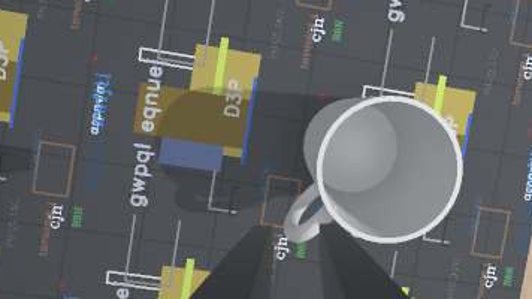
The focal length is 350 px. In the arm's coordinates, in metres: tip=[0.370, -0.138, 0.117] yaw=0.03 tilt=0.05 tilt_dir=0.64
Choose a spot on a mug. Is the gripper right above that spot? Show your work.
Mug: at (378, 169)
Going straight down, the gripper lands at: (286, 162)
Gap right in the picture ≈ 0.079 m
Gap up in the picture ≈ -0.008 m
Picture right, in the arm's axes = (cos(yaw), sin(yaw)) = (cos(0.03), sin(0.03)) = (1.000, 0.030)
Picture up, in the arm's axes = (-sin(yaw), cos(yaw)) = (-0.030, 1.000)
Move = gap right × picture right + gap up × picture up = 0.079 × (1.000, 0.030) + (-0.008) × (-0.030, 1.000) = (0.079, -0.006) m
Goal = tip + move = (0.370, -0.138) + (0.079, -0.006) = (0.449, -0.144) m
Distance to move = √(0.079² + (-0.006)²) = 0.079 m
Lined up (within 0.02 m)? 0.079 ≥ 0.02, so no
